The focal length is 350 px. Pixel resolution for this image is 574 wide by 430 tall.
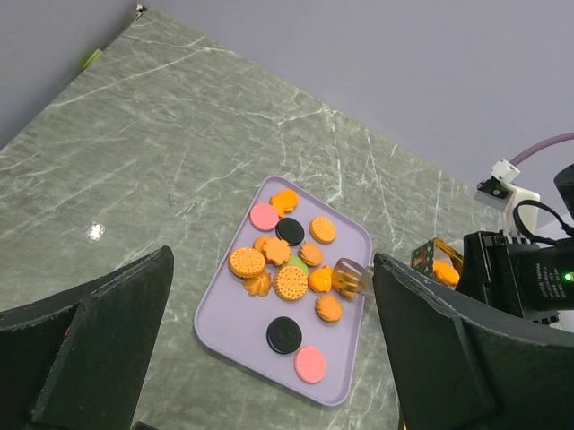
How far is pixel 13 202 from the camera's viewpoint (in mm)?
387

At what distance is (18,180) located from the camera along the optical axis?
15.81 inches

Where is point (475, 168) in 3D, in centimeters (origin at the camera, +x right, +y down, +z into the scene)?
(49.2, -12.6, 90.3)

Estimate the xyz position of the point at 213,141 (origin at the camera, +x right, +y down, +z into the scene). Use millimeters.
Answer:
(-119, -127, 583)

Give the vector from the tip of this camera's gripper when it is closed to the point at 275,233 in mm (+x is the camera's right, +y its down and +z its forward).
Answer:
(-9, 7, 383)

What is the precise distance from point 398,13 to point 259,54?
289 mm

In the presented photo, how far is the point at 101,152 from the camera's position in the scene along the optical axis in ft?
1.549

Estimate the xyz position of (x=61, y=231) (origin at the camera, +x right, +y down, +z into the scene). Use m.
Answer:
(-0.255, 0.016, 0.395)

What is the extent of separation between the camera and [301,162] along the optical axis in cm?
66.2

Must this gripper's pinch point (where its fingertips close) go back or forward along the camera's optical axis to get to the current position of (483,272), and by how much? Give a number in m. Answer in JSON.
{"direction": "forward", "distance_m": 0.176}

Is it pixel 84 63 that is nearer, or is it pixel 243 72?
pixel 84 63

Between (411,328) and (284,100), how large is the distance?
2.296ft

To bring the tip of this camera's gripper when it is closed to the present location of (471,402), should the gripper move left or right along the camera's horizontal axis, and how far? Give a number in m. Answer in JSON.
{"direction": "right", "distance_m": 0.044}

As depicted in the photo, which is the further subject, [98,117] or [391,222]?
[391,222]

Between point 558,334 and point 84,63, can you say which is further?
point 84,63

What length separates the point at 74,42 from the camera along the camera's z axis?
20.50 inches

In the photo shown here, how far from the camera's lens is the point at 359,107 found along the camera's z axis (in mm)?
818

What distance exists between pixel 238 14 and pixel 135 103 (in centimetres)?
30.8

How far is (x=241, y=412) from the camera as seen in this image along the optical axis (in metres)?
0.385

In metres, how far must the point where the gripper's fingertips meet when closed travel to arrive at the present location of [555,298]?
0.279

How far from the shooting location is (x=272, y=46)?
737mm

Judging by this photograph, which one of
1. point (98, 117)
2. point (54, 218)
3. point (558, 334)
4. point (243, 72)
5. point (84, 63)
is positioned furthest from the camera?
point (243, 72)

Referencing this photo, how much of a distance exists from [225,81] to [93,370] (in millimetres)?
669

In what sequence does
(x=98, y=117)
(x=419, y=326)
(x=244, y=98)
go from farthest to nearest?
(x=244, y=98) → (x=98, y=117) → (x=419, y=326)

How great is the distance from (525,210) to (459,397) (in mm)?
347

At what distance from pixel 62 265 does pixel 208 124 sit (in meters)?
0.323

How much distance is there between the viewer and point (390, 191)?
75.3 cm
